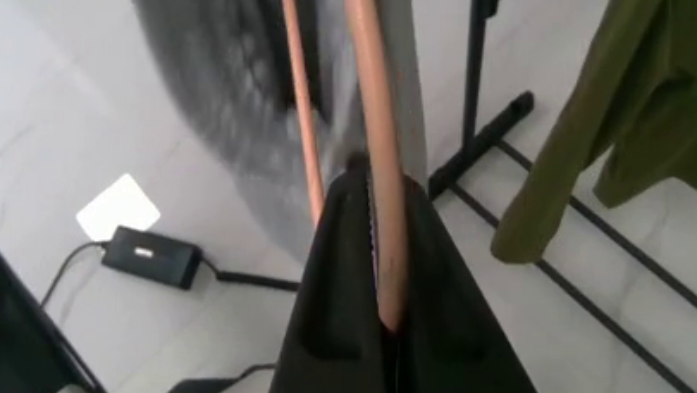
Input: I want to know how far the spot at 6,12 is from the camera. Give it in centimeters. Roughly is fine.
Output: Maybe 155 centimeters.
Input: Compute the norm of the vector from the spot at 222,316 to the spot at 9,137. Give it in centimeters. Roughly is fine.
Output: Around 76 centimeters, point to point.
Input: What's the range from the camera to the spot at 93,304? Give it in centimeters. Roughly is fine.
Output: I'd estimate 119 centimeters.
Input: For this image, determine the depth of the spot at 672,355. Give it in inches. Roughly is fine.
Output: The depth is 40 inches.
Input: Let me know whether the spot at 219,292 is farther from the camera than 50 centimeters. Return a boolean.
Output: True
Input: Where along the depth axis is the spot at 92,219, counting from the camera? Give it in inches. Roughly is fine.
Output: Close to 50 inches.
